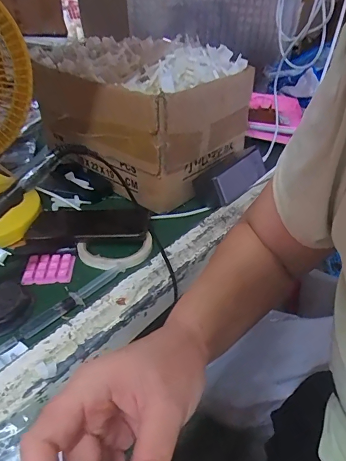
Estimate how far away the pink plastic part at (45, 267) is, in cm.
49.2
